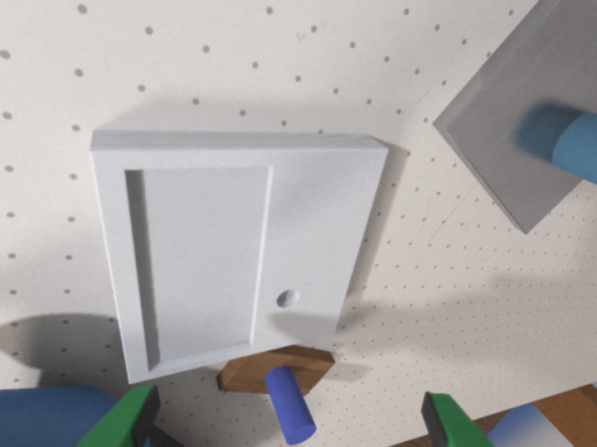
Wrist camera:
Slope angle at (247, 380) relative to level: 0 degrees
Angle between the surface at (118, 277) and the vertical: 90 degrees
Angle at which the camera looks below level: 49 degrees
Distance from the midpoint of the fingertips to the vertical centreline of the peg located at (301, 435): 9 cm
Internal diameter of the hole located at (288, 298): 1 cm
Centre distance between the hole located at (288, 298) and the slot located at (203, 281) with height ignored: 4 cm
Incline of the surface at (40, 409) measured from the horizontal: 80 degrees
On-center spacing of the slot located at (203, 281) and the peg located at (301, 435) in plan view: 10 cm
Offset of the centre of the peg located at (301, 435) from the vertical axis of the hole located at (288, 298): 7 cm
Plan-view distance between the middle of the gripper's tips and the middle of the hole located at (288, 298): 3 cm
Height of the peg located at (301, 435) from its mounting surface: 3 cm
